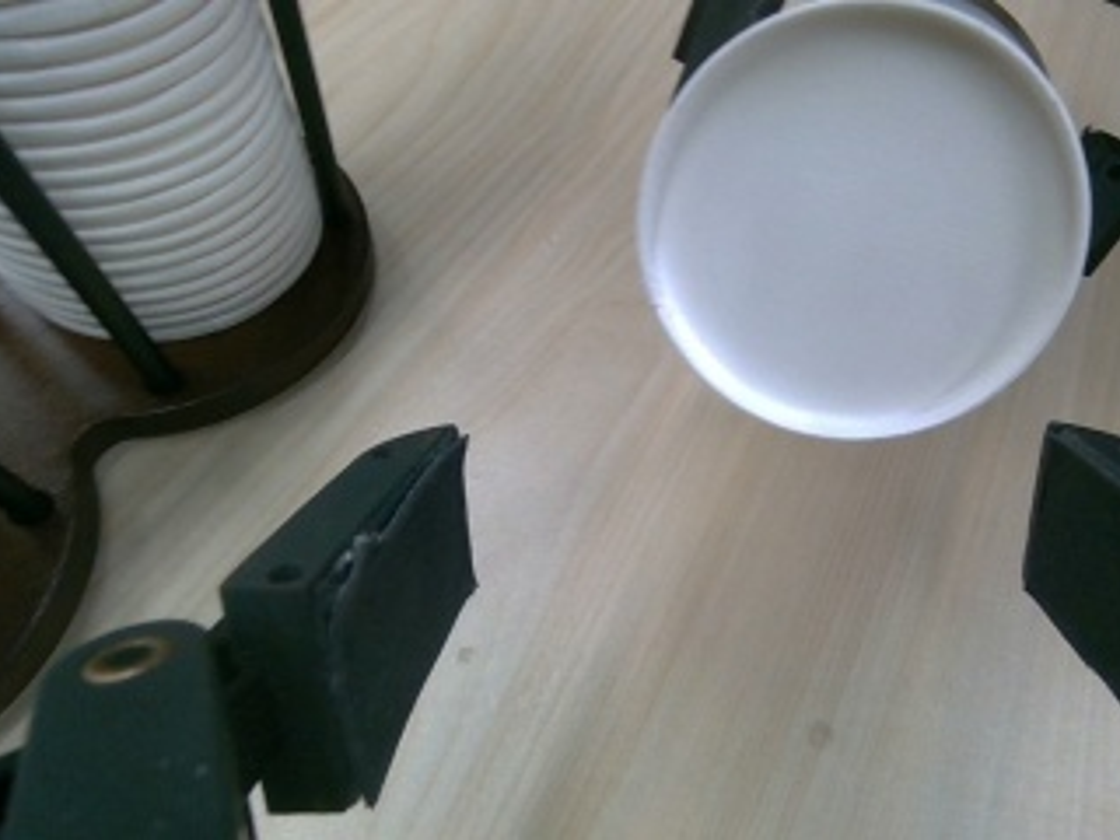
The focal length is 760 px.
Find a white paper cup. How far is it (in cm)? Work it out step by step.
Location: (862, 190)
Edge pixels: (642, 218), (1086, 218)
Size in pixels = 1086 − 642 = 444 px
Real size ≈ 5.5 cm
Depth = focal length × real size ÷ size in pixels = 760 × 5.5 ÷ 444 = 9.4 cm
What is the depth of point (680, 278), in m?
0.10
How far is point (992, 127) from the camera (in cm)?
9.0
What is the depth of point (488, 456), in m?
0.20
